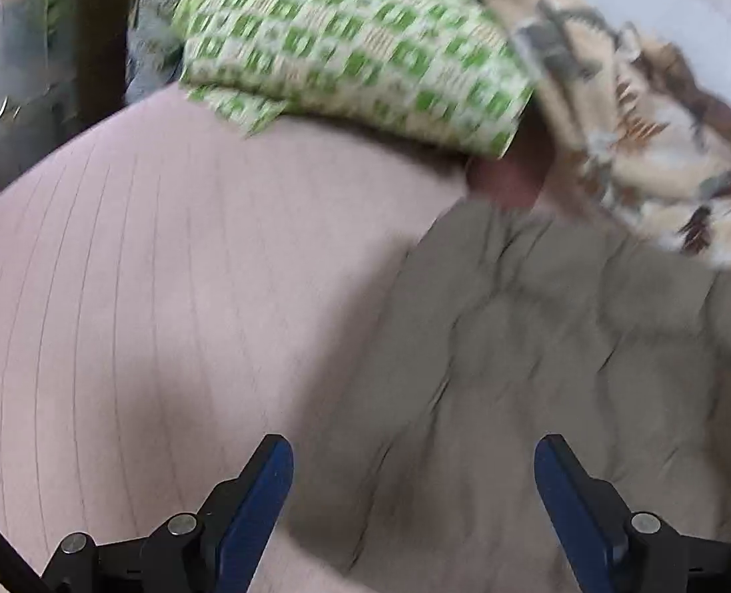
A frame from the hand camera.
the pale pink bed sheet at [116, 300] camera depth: 30 cm
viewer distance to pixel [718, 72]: 47 cm
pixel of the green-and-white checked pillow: [351, 33]
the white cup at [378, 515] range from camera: not in view
